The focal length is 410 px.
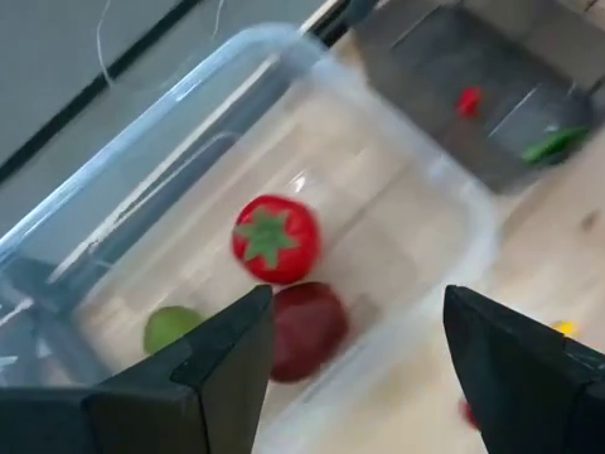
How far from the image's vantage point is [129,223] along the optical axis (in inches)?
15.34

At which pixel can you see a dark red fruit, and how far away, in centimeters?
[309, 331], 27.5 centimeters

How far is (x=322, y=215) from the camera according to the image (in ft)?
1.17

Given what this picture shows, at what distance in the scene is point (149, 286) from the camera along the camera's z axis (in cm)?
37.5

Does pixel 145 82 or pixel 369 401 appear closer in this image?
pixel 369 401

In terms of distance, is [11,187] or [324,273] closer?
[324,273]

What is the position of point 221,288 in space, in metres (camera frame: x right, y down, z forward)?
(-0.070, 0.053, 0.360)

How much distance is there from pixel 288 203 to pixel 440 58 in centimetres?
20.6

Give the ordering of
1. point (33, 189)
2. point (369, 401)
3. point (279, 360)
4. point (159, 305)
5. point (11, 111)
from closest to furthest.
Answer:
point (279, 360) < point (369, 401) < point (159, 305) < point (33, 189) < point (11, 111)

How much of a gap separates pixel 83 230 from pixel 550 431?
1.359ft

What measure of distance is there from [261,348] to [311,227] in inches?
8.36

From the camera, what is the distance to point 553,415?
61 millimetres

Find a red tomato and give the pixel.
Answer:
[276, 240]

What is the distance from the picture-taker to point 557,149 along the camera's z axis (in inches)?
12.28

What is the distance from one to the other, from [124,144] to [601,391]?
0.791 ft

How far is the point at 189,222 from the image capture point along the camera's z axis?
38.2 cm

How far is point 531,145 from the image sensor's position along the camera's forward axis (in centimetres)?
33.1

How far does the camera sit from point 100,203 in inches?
15.39

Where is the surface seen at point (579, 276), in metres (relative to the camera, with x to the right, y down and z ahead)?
(0.214, 0.038, 0.301)
